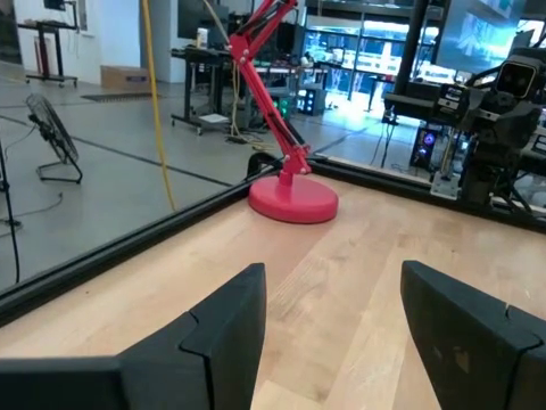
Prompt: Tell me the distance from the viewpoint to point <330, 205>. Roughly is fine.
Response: approx. 57 centimeters

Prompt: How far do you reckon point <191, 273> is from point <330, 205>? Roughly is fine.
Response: approx. 25 centimeters

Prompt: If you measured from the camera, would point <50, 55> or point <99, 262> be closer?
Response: point <99, 262>

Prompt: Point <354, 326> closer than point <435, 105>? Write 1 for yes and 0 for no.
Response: 1

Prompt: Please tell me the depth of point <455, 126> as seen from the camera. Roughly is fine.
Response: approx. 54 centimeters

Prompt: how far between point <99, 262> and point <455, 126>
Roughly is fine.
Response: approx. 51 centimeters

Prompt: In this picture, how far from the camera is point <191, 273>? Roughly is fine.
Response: approx. 40 centimeters

